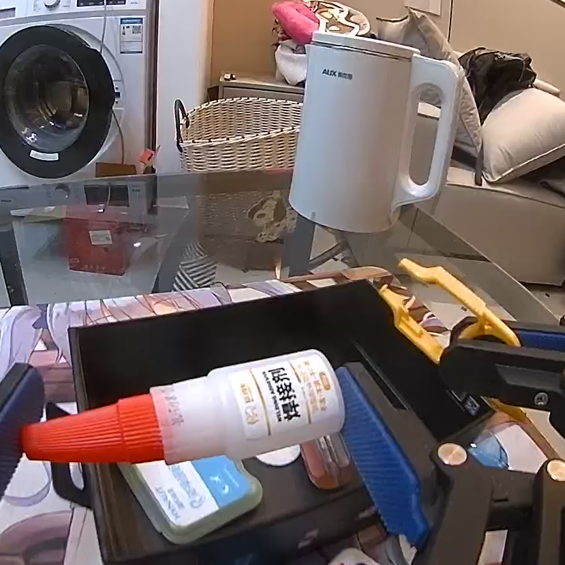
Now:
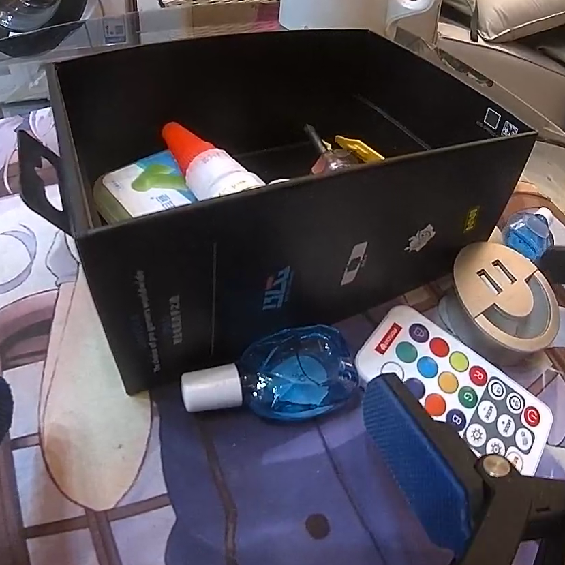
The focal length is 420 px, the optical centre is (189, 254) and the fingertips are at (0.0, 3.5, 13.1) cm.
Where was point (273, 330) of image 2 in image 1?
out of view
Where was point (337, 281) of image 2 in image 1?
[295, 544]
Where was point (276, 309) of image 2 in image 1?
out of view
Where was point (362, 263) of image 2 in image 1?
[315, 537]
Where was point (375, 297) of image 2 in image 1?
[333, 538]
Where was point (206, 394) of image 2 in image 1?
out of view
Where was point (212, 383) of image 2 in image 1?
out of view
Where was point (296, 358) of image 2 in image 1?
out of view
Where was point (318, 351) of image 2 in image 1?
out of view
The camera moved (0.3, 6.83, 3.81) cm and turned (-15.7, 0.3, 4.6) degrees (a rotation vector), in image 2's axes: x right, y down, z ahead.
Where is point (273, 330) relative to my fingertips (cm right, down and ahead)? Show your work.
Match in image 1: out of view, so can't triangulate
Depth ≈ 13.8 cm
Right of the camera = (x − centre x) × depth ÷ focal length = (273 − 189) × 13.8 ÷ 420 = 2.8 cm
Down from the camera = (y − centre y) × depth ÷ focal length = (330 − 254) × 13.8 ÷ 420 = 2.5 cm
From the fingertips = (right, down, depth) − fingertips = (2.8, 2.5, 13.8) − (0.0, 3.5, 13.1) = (2.8, -1.0, 0.7) cm
If I closed now, would that point be between the fingertips? maybe
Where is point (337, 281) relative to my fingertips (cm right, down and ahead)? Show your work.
Match in image 1: (295, 544)
Lens distortion: too large to triangulate
Depth ≈ 13.2 cm
Right of the camera ≈ 4.9 cm
Down from the camera ≈ 0.9 cm
From the fingertips = (right, down, depth) − fingertips = (4.9, 0.9, 13.2) − (0.0, 3.5, 13.1) = (4.9, -2.6, 0.1) cm
If I closed now, would that point be between the fingertips? no
